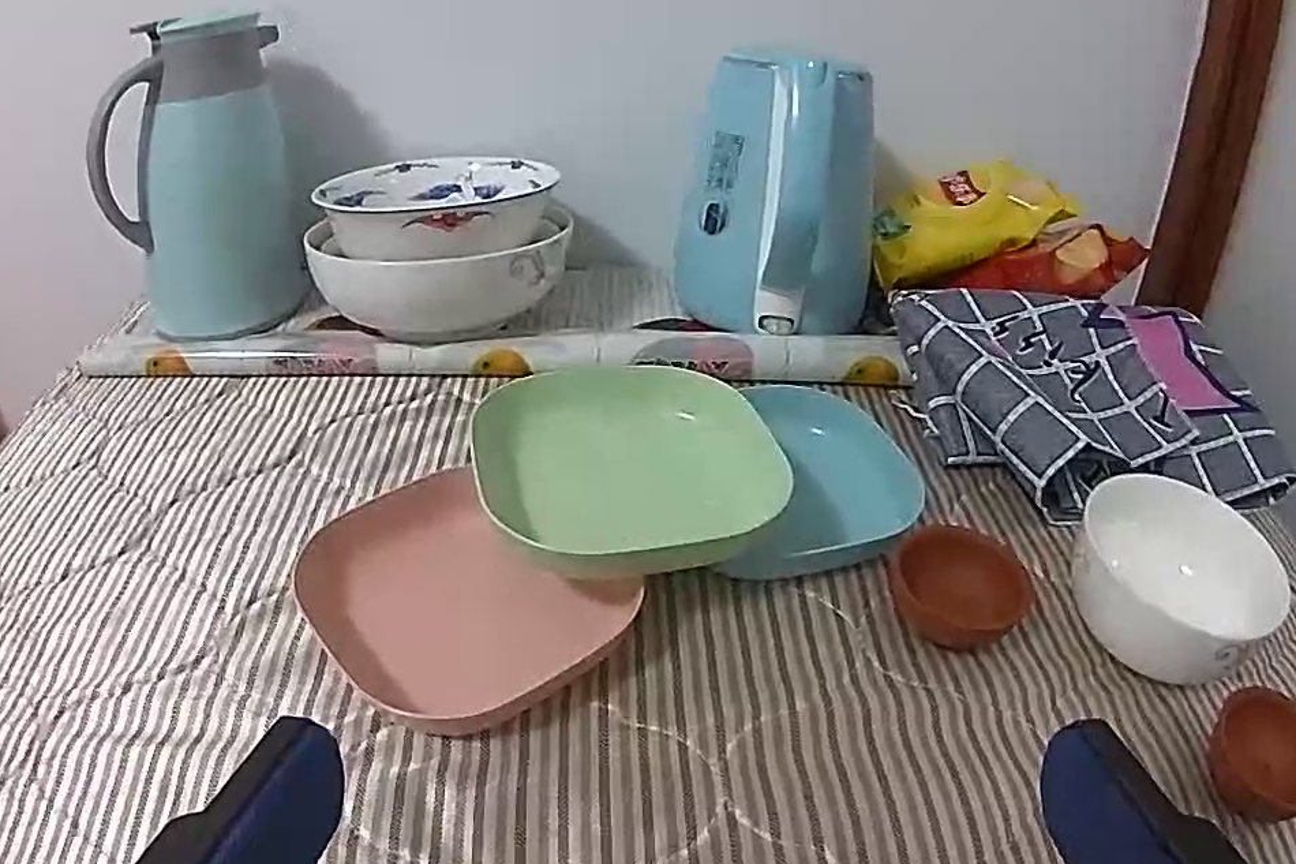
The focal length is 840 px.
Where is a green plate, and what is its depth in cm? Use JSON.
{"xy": [606, 470], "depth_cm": 41.5}
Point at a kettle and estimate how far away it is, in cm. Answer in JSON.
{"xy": [779, 199], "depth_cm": 48.7}
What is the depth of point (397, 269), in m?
0.485
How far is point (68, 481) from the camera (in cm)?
41.8
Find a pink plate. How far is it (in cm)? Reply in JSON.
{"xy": [423, 606], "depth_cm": 37.0}
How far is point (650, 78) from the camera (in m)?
0.618
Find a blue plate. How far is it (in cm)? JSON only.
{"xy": [856, 489], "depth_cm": 46.1}
